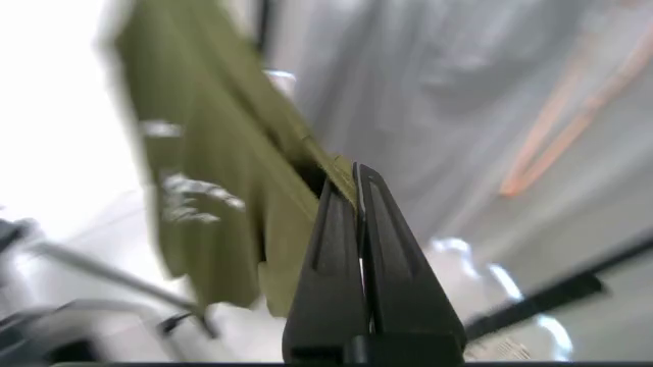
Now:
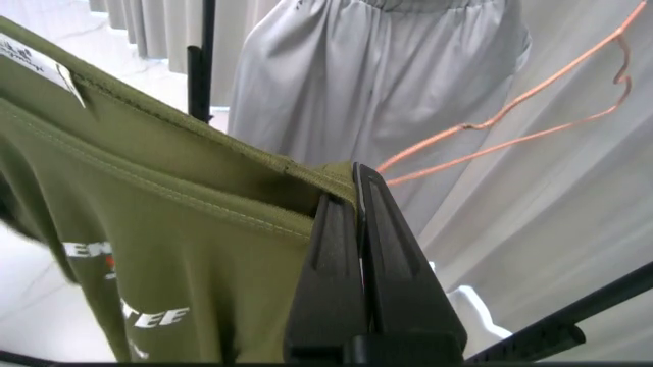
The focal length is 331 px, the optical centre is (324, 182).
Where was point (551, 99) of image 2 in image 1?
[618, 75]
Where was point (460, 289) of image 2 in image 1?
[490, 267]
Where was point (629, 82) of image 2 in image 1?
out of view
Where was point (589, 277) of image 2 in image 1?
[631, 269]
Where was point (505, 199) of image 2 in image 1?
[551, 179]
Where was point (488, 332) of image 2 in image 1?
hidden
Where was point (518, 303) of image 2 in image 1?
hidden
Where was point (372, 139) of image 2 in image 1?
[423, 85]
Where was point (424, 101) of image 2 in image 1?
[477, 50]
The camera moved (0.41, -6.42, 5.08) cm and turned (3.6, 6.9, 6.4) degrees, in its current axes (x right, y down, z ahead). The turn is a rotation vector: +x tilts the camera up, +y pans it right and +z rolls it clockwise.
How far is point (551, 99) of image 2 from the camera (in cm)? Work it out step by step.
Same point in image 1: (618, 75)
Lens distortion: small
With the camera's turn undone = (618, 75) rotated by (-3.6, -6.9, -6.4) degrees = (538, 79)
Parallax in y = 79 - 99 = -20 px
Pixels from centre = 79 - 182 = -103 px
Depth = (focal length * move down - pixels from centre * move ahead) / parallax = (331 * (-6.42) - (-103) * 5.08) / (-20) = (-2125.02 - (-523.24)) / (-20) = -1601.78 / (-20) = 80.1 cm
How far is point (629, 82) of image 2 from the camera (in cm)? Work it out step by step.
Same point in image 1: out of view, so can't triangulate
Depth ~ 70.5 cm
